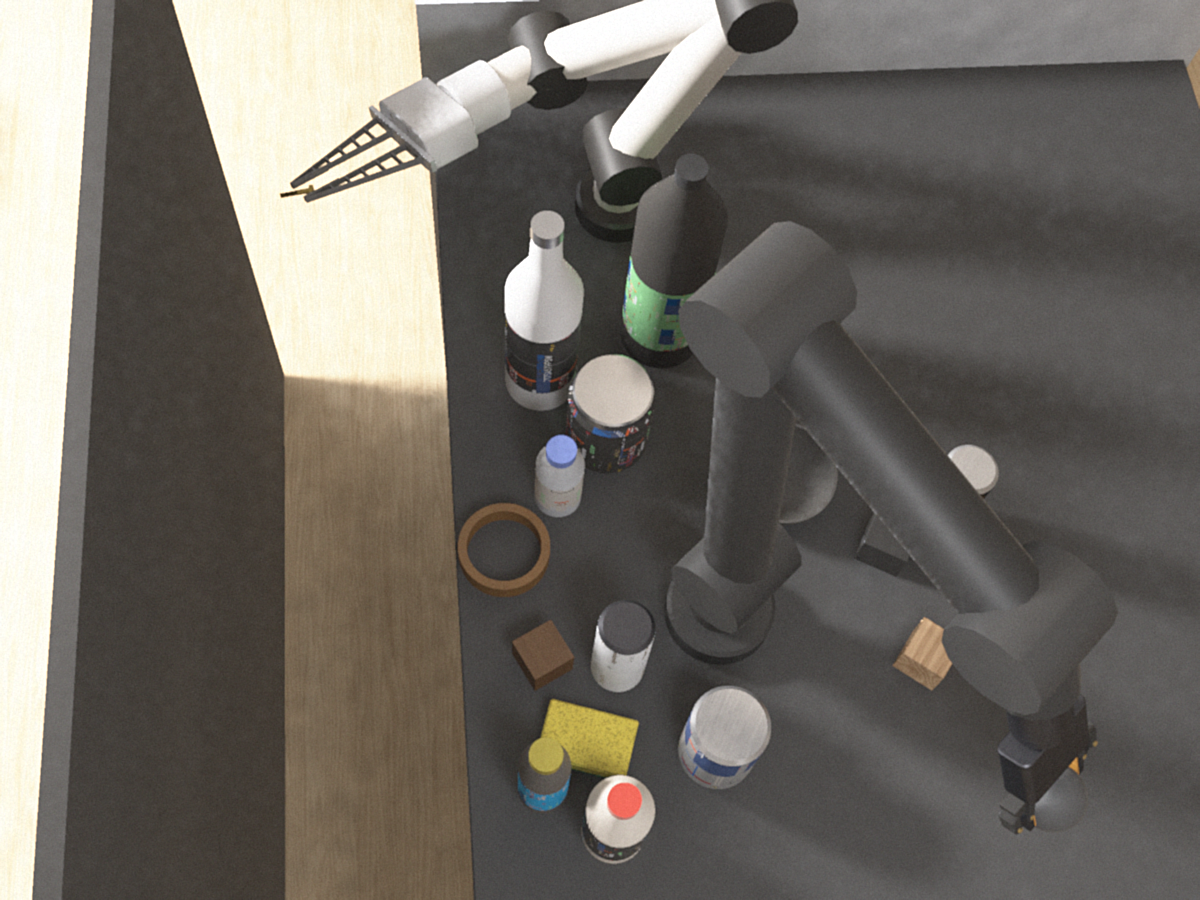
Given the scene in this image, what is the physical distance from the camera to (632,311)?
1.528 meters

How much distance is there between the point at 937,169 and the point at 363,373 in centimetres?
106.5

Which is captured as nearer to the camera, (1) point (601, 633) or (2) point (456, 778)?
(1) point (601, 633)

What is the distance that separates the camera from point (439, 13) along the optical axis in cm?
162.9

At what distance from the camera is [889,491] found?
3.242 feet

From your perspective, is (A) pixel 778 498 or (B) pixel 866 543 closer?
(A) pixel 778 498

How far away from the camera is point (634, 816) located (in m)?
1.267

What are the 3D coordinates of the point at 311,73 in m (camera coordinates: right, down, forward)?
(-0.526, -0.687, 2.663)

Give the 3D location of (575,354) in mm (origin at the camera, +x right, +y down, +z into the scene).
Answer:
(-25, -98, 1500)

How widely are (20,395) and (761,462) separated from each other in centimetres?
163.5

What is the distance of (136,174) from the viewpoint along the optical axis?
1.364 m

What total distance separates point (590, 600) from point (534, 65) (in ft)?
1.876

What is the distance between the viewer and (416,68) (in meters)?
2.681

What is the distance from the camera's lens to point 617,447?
4.852ft

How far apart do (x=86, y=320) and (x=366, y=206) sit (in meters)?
1.408

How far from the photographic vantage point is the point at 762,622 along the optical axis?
1.447 m

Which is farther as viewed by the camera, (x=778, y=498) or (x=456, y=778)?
(x=456, y=778)
